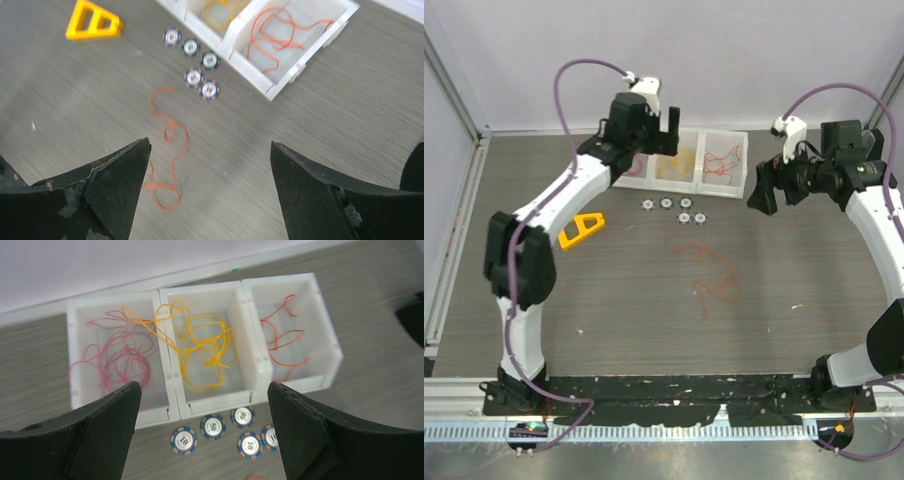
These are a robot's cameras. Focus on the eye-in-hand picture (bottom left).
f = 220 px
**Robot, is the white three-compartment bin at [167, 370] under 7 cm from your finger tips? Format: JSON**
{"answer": false}

